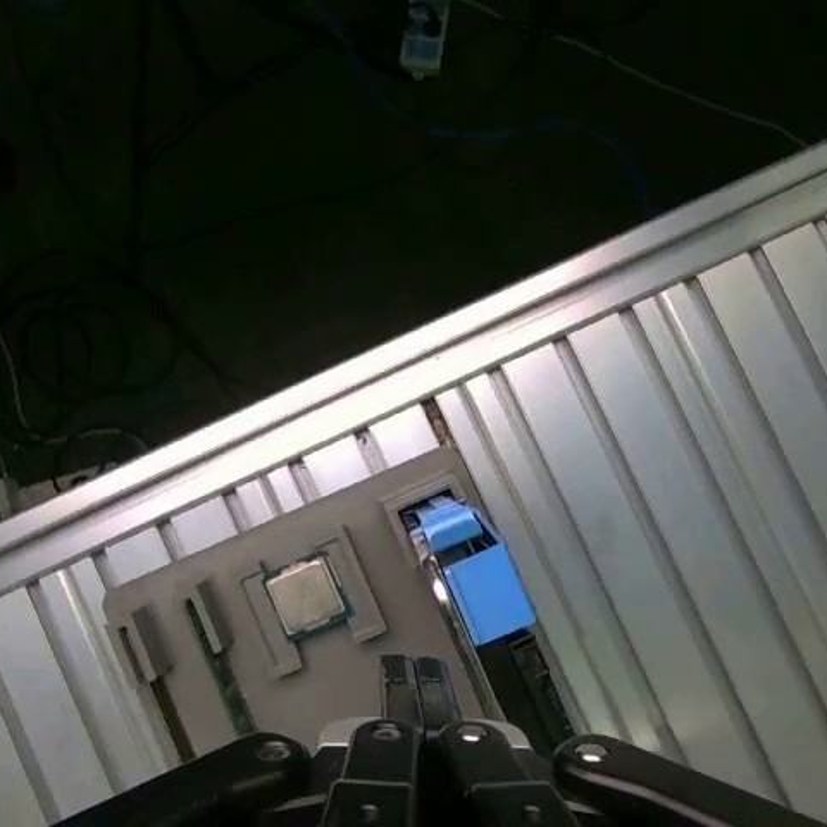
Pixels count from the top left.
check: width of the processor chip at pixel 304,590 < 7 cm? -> Yes
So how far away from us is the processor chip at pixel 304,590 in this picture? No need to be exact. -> 14 in from the camera.
